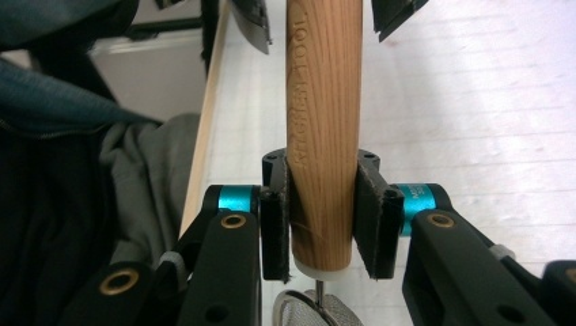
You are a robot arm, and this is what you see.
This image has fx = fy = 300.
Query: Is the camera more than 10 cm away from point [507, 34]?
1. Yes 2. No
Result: 1
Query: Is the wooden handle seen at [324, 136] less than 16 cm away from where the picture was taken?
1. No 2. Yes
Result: 2
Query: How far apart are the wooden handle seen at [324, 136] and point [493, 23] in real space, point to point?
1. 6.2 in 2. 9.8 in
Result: 2
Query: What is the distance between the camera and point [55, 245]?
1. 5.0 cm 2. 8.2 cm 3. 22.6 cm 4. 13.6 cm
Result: 3
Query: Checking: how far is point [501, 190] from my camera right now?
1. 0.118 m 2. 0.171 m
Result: 2
